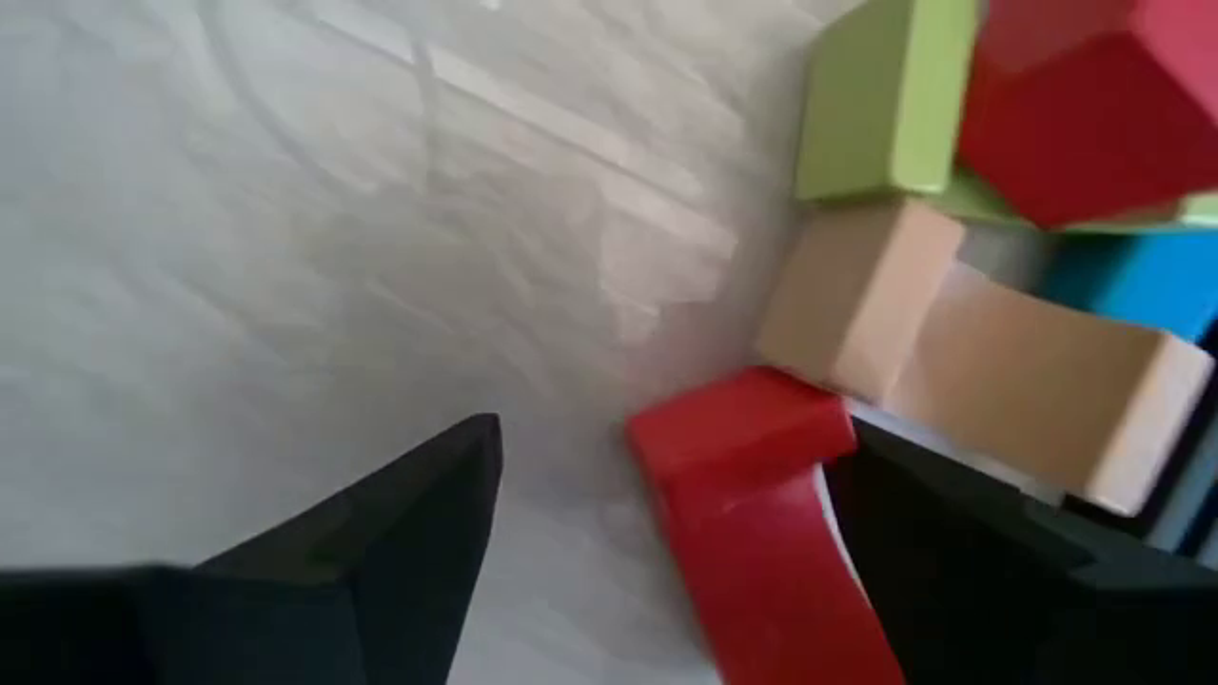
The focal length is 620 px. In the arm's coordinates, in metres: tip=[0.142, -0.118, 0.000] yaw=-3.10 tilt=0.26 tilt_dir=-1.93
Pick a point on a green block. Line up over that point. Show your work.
Green block: pixel (895, 50)
Where the gripper would land: (668, 445)
Error right in the picture ≈ 0.030 m
Error up in the picture ≈ 0.064 m
Picture right, in the arm's axes = (cos(yaw), sin(yaw)) = (cos(-3.10), sin(-3.10)) = (-0.999, -0.042)
Picture up, in the arm's axes = (-sin(yaw), cos(yaw)) = (0.042, -0.999)
Move = error right · picture right + error up · picture up = 0.030 · (-0.999, -0.042) + 0.064 · (0.042, -0.999) = (-0.027, -0.065) m
New position = tip + move = (0.142, -0.118) + (-0.027, -0.065) = (0.115, -0.183) m
Length of the move = √((-0.027)² + (-0.065)²) = 0.070 m
Lined up before moving (within 0.02 m)? 0.070 ≥ 0.02, so no
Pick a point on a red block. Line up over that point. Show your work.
Red block: pixel (1089, 132)
Where the gripper would land: (668, 445)
Error right in the picture ≈ 0.053 m
Error up in the picture ≈ 0.051 m
Picture right, in the arm's axes = (cos(yaw), sin(yaw)) = (cos(-3.10), sin(-3.10)) = (-0.999, -0.042)
Picture up, in the arm's axes = (-sin(yaw), cos(yaw)) = (0.042, -0.999)
Move = error right · picture right + error up · picture up = 0.053 · (-0.999, -0.042) + 0.051 · (0.042, -0.999) = (-0.051, -0.053) m
New position = tip + move = (0.142, -0.118) + (-0.051, -0.053) = (0.091, -0.171) m
Length of the move = √((-0.051)² + (-0.053)²) = 0.074 m
Lined up before moving (within 0.02 m)? 0.074 ≥ 0.02, so no
